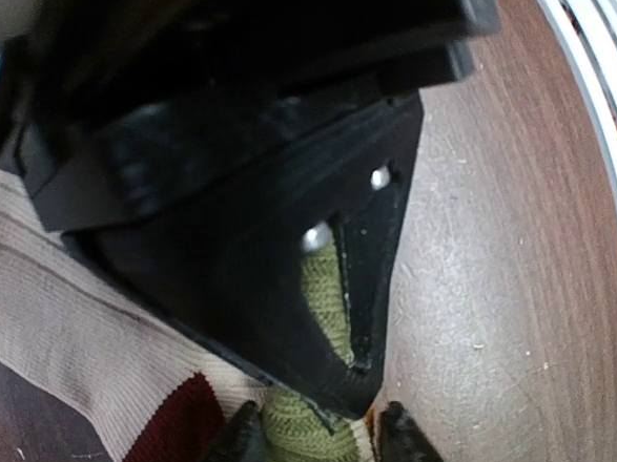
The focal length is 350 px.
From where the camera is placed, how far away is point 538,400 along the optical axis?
106 millimetres

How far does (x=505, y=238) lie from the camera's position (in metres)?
0.11

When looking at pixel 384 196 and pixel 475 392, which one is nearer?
pixel 384 196

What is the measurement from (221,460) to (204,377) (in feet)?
0.14

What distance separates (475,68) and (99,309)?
16.3 cm

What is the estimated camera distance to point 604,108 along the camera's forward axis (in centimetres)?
11.6

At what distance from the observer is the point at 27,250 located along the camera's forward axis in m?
0.11

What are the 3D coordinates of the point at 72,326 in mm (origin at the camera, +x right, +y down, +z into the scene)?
(-86, 34, 106)

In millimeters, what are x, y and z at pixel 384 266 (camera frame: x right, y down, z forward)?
(17, 8, 78)

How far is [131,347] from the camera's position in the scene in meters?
0.10

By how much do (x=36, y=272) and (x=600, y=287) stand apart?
8.83 inches

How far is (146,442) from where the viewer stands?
0.299 feet

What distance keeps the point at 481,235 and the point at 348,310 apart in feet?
0.20

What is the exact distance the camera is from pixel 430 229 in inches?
4.38

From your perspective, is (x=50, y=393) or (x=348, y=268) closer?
(x=348, y=268)

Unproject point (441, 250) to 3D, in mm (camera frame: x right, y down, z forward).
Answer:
(44, 6, 111)

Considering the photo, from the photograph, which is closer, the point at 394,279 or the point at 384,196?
the point at 384,196

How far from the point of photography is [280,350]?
51 mm

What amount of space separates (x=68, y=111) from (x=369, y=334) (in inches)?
2.92

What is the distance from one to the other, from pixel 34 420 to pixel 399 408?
0.15m

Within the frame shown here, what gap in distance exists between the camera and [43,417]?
0.10m
